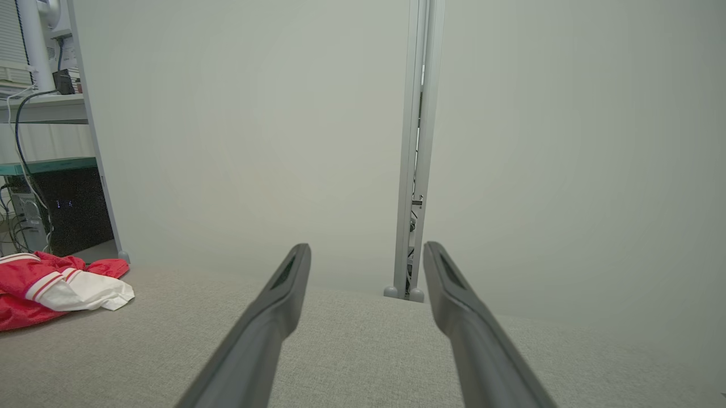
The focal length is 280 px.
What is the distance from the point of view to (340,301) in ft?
1.574

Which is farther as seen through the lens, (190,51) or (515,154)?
(190,51)

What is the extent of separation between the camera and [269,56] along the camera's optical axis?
684 millimetres

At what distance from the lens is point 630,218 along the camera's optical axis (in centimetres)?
59.1

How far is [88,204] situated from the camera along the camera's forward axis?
5.391 ft

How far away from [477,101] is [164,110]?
84.3 centimetres

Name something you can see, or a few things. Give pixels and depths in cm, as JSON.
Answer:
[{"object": "dark computer case", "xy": [71, 210], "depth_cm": 153.4}, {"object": "garment", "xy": [54, 286], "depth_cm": 36.8}]

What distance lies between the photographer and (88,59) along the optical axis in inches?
31.47

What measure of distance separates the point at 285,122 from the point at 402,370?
642 millimetres

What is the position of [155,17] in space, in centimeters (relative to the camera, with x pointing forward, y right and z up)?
(71.8, -55.2, 56.0)

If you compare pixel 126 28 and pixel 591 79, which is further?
pixel 126 28

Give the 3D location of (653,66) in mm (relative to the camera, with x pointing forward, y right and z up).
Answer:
(510, 571, 314)

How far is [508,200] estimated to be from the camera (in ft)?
2.145

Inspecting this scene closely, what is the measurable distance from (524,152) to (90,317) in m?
0.846

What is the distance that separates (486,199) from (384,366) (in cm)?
49.4

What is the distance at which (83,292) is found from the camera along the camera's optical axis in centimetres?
39.7

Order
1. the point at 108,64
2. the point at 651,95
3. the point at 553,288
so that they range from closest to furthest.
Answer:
the point at 651,95, the point at 553,288, the point at 108,64

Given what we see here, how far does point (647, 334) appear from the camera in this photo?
63.7cm
